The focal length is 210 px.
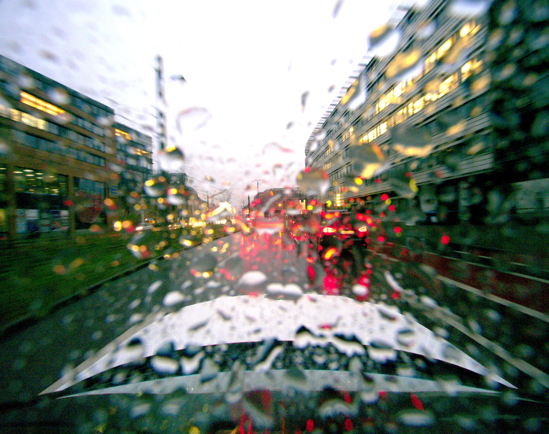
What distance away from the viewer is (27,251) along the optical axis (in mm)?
13637

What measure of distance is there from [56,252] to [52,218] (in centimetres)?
3163

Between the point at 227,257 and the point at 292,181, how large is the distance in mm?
72571

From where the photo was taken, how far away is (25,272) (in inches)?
270

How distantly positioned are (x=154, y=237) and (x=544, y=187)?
55.1 metres

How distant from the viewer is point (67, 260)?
924cm

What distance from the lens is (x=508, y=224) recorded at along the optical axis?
1670 cm

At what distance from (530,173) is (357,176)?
19494 mm

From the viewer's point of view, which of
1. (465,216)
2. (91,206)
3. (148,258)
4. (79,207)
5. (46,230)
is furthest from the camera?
(91,206)

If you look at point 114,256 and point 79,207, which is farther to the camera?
point 79,207

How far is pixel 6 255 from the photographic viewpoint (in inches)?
474

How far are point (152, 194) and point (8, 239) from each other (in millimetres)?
30456

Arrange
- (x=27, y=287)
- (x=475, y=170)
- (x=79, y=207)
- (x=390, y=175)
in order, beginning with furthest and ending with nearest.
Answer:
(x=79, y=207), (x=390, y=175), (x=475, y=170), (x=27, y=287)

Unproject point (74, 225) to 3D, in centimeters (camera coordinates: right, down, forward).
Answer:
(-3656, 172, 3678)

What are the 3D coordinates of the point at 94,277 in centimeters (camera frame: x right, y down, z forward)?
(-474, 157, 532)

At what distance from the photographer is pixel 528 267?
5649 mm

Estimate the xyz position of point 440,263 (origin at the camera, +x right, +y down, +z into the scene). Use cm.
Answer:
(497, 144, 628)

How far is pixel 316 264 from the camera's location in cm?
733

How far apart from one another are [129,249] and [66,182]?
126ft

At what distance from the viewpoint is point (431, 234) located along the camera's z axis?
13760 millimetres

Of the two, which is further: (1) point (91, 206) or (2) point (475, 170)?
(1) point (91, 206)

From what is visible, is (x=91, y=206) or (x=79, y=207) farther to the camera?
(x=91, y=206)

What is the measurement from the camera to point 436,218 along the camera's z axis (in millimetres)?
20177
